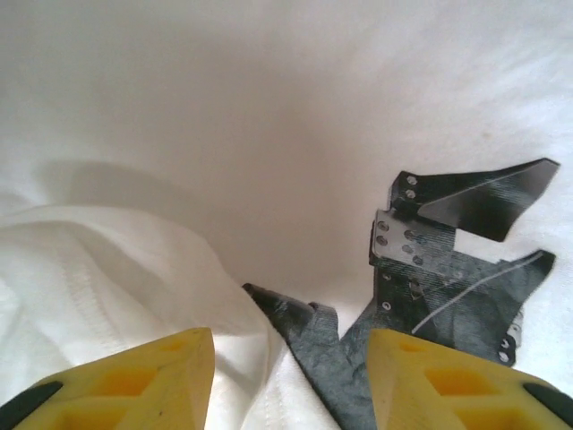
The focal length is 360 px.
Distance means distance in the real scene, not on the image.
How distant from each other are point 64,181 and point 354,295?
0.369 feet

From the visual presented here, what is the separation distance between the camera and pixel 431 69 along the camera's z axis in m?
0.12

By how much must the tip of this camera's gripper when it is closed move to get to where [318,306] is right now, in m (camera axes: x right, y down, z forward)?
(0.011, -0.002, 0.034)

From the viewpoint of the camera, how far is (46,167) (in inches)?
5.02

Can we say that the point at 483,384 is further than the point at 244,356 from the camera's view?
No

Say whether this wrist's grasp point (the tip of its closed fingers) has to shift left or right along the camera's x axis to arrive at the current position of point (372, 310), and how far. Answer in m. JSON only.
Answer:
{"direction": "right", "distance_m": 0.030}

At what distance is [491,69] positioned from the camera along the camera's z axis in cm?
12.1

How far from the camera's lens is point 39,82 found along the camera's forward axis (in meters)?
0.13

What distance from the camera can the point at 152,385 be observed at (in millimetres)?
64

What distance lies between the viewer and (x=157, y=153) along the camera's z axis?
12.6 centimetres

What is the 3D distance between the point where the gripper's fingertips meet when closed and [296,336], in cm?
3.6

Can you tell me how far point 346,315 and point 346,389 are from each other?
0.090ft

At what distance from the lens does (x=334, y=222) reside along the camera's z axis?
12.6 cm

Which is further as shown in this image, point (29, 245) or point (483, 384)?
point (29, 245)

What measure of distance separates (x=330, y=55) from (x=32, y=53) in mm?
106

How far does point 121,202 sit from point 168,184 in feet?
0.06

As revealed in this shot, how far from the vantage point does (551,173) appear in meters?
0.12

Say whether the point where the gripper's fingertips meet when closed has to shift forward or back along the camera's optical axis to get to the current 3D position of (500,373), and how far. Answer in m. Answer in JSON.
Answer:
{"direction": "back", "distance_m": 0.026}

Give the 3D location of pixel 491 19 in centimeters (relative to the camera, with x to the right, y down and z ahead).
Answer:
(7.1, -6.8, 12.0)

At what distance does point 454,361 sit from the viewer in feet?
0.24

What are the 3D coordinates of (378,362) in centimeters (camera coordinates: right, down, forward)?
(2.2, 3.5, 8.5)

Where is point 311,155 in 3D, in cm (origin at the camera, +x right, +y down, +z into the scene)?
(0.9, -2.2, 12.5)

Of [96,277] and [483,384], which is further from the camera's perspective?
[96,277]

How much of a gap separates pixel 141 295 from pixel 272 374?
0.06m

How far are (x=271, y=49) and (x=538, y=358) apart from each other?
146 mm
